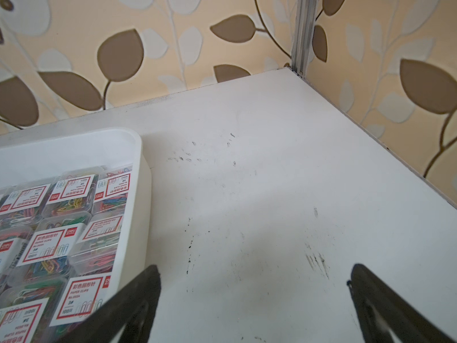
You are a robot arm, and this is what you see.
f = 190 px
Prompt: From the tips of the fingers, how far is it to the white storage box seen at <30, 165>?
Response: 0.352 m

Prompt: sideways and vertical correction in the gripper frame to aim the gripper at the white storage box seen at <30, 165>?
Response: left: 0.306 m and down: 0.026 m

